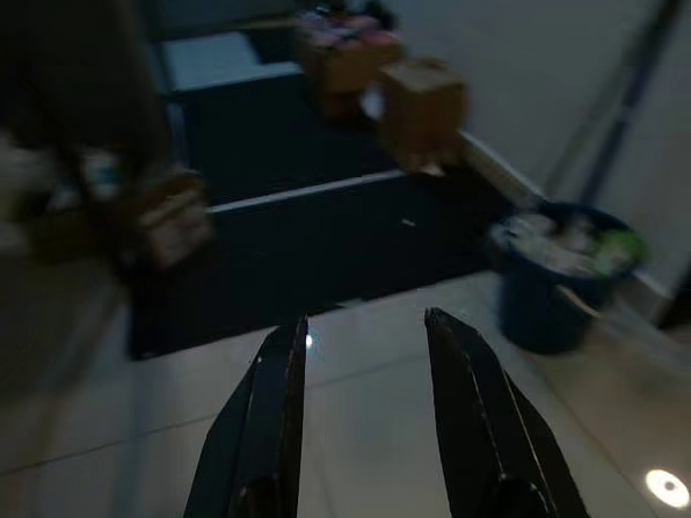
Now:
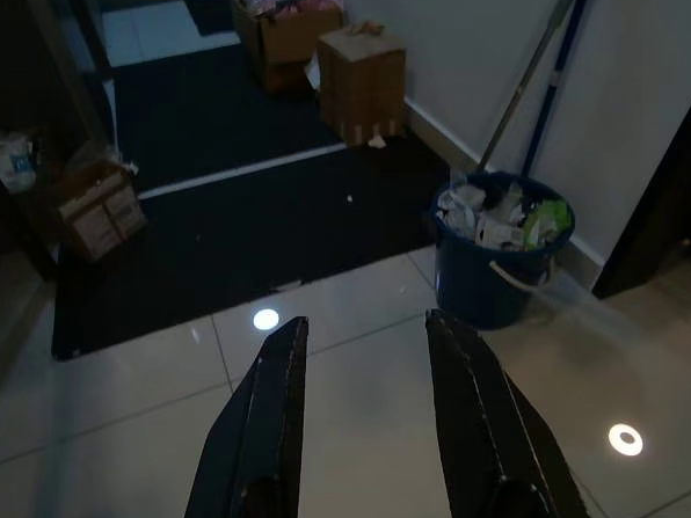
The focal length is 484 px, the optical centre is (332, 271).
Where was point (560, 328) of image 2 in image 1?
[623, 358]
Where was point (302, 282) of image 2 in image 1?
[362, 299]
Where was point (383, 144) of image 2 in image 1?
[438, 171]
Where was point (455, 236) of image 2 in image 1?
[524, 260]
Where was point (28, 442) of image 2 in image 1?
[105, 436]
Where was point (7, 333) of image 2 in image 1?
[84, 333]
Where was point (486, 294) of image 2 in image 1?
[550, 320]
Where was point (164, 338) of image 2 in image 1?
[231, 346]
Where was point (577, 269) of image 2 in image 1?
[641, 302]
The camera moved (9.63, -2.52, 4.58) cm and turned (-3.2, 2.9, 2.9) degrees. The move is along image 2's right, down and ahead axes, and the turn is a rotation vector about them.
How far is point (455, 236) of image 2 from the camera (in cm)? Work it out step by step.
In image 1: (524, 260)
Lens distortion: small
Without the rotation = (524, 260) rotated by (3.2, -2.9, -2.9) degrees = (495, 224)
Parallax in x = 495 - 455 = 40 px
Pixels from centre = 495 - 332 = 163 px
Depth = (focal length * move right - pixels from centre * move ahead) / parallax = (484 * 9.63 - 163 * 4.58) / 40 = (4660.92 - 746.54) / 40 = 3914.38 / 40 = 97.9 cm
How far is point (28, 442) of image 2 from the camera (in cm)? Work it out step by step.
In image 1: (105, 436)
Lens distortion: small
Without the rotation = (105, 436) rotated by (3.2, -2.9, -2.9) degrees = (87, 422)
Parallax in x = 87 - 28 = 59 px
Pixels from centre = 87 - 332 = -245 px
Depth = (focal length * move right - pixels from centre * move ahead) / parallax = (484 * 9.63 - (-245) * 4.58) / 59 = (4660.92 - (-1122.1)) / 59 = 5783.02 / 59 = 98.0 cm
